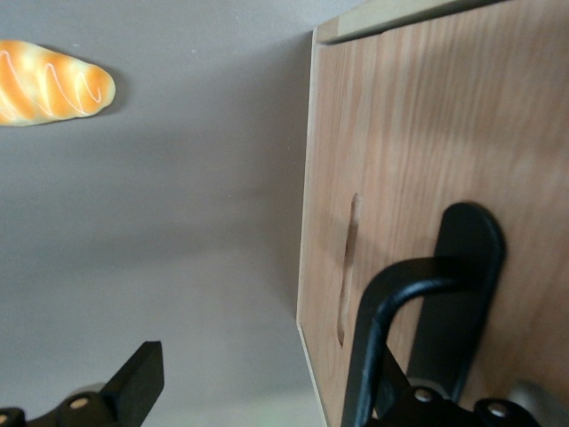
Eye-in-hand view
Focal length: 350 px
Check the distance from my fingertips to the black bar handle at column 427, row 293. Answer: 80 millimetres
